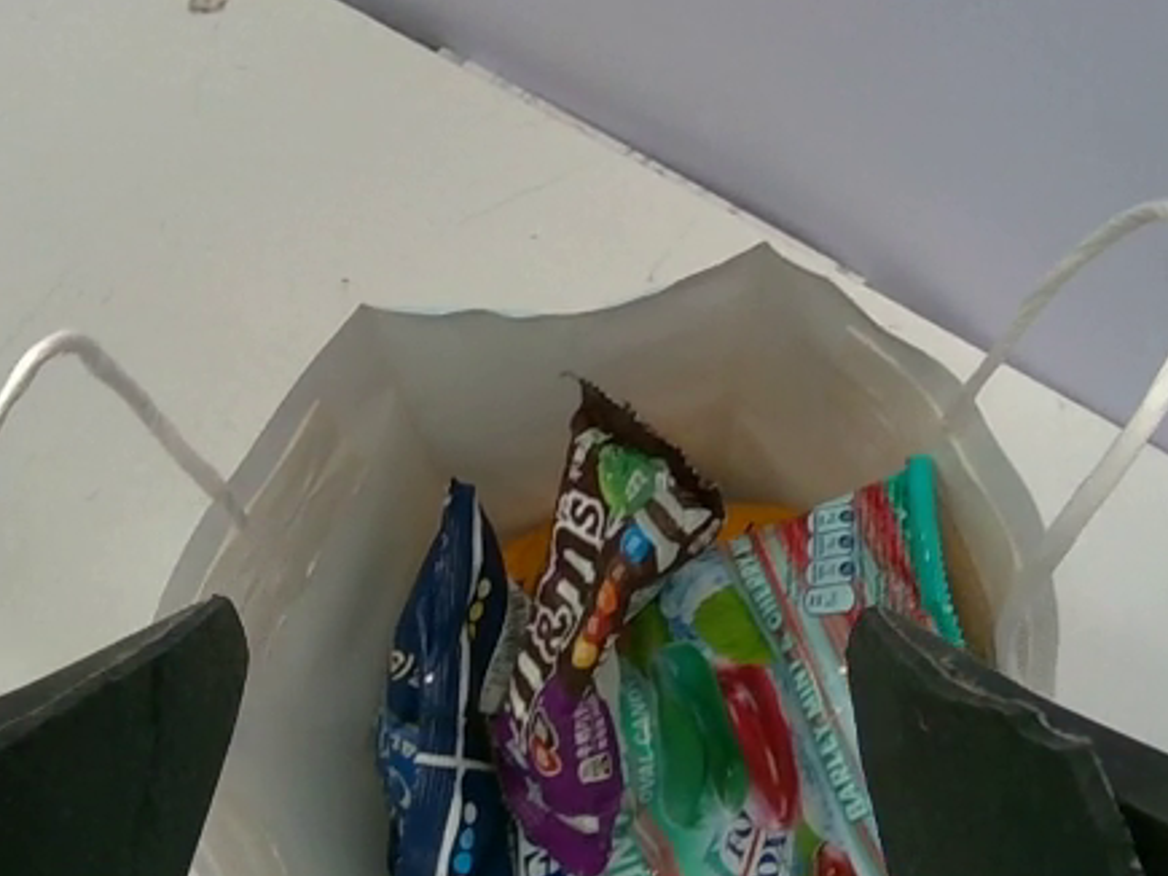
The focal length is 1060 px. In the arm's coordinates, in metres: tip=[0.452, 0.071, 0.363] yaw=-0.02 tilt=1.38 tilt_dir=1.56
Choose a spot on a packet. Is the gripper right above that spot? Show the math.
Packet: pixel (447, 845)
Going straight down, the gripper lands at: (583, 830)
Error right in the image: about -0.038 m
Error up in the image: about -0.002 m
Image right, in the arm's axes = (cos(yaw), sin(yaw)) = (cos(-0.02), sin(-0.02)) = (1.000, -0.020)
Image up, in the arm's axes = (-sin(yaw), cos(yaw)) = (0.020, 1.000)
Move = error right * image right + error up * image up = -0.038 * (1.000, -0.020) + (-0.002) * (0.020, 1.000) = (-0.038, -0.001) m
New position = tip + move = (0.452, 0.071) + (-0.038, -0.001) = (0.414, 0.070) m
Length of the move = sqrt((-0.038)^2 + (-0.001)^2) = 0.038 m
Lined up (within 0.02 m)? 0.038 >= 0.02, so no
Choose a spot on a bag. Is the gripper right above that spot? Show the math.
Bag: pixel (753, 361)
Going straight down, the gripper lands at: (583, 830)
Error right in the image: about 0.049 m
Error up in the image: about 0.132 m
Image right, in the arm's axes = (cos(yaw), sin(yaw)) = (cos(-0.02), sin(-0.02)) = (1.000, -0.020)
Image up, in the arm's axes = (-sin(yaw), cos(yaw)) = (0.020, 1.000)
Move = error right * image right + error up * image up = 0.049 * (1.000, -0.020) + 0.132 * (0.020, 1.000) = (0.052, 0.131) m
New position = tip + move = (0.452, 0.071) + (0.052, 0.131) = (0.504, 0.202) m
Length of the move = sqrt(0.052^2 + 0.131^2) = 0.141 m
Lined up (within 0.02 m)? 0.141 >= 0.02, so no
